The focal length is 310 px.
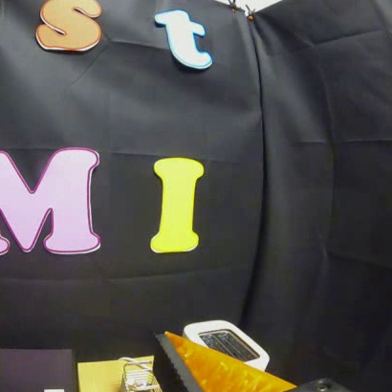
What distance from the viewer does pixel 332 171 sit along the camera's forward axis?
3.188 ft

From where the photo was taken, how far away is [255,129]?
1072mm

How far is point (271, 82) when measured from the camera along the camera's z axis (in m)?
1.09

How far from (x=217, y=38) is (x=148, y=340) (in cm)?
118.3

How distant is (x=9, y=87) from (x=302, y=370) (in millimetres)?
1407

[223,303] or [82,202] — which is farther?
[223,303]

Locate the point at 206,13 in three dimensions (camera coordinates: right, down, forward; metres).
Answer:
(0.118, -0.779, 1.015)

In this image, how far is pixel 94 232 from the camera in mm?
778

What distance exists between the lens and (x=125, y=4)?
84.6 cm

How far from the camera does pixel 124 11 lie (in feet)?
2.77

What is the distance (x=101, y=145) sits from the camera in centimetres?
79.4

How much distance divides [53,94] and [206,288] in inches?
31.00

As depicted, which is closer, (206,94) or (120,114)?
(120,114)

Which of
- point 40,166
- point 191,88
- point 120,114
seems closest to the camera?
point 40,166

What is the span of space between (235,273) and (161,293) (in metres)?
0.28

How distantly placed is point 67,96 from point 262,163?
0.68 metres

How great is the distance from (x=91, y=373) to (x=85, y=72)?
91.2 cm

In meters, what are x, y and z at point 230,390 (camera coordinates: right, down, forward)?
(0.020, 0.076, 0.091)

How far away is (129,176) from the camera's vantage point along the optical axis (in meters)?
0.83

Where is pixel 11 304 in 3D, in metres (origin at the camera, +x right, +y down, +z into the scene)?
(-0.459, 0.332, 0.665)

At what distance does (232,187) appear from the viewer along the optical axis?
1.00 metres

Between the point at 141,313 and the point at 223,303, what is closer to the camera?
the point at 141,313

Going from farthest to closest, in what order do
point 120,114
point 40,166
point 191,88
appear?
point 191,88, point 120,114, point 40,166
